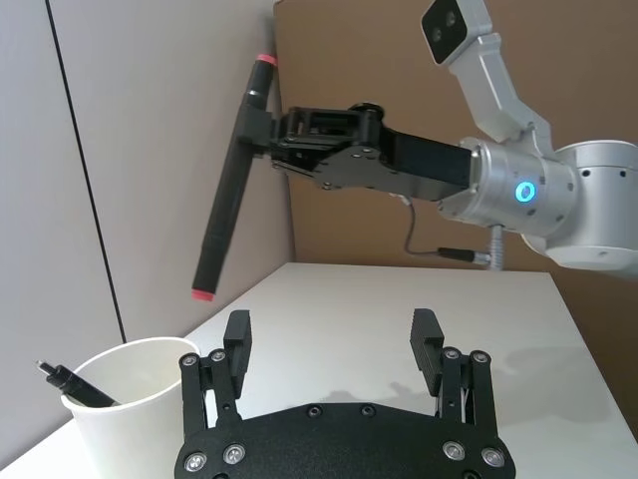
What's the camera depth reading for the surface at (389, 457)?
A. 0.114 m B. 0.187 m C. 0.070 m D. 0.306 m
A
From this vantage point, how far off is the surface at (512, 411)?
A. 0.373 m B. 0.534 m
A
Which is at less depth: the surface at (406, 175) or the surface at (25, 122)?
A. the surface at (25, 122) B. the surface at (406, 175)
B
